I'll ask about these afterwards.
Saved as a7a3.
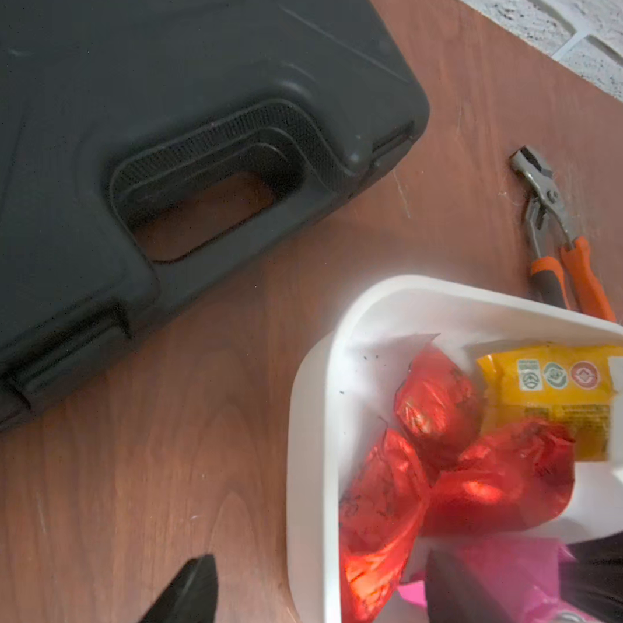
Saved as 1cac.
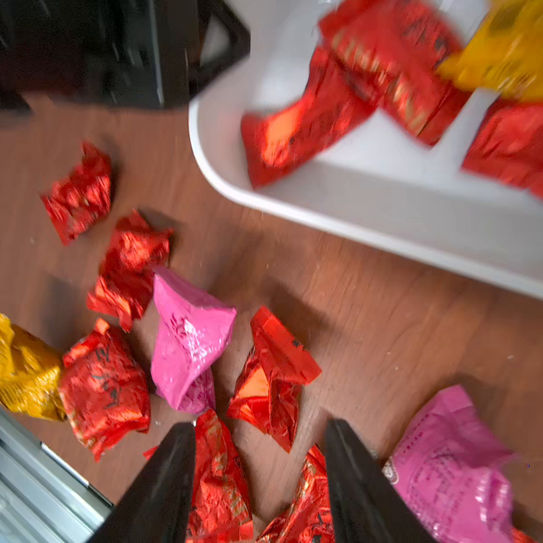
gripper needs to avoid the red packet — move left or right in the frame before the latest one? left
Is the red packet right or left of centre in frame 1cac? left
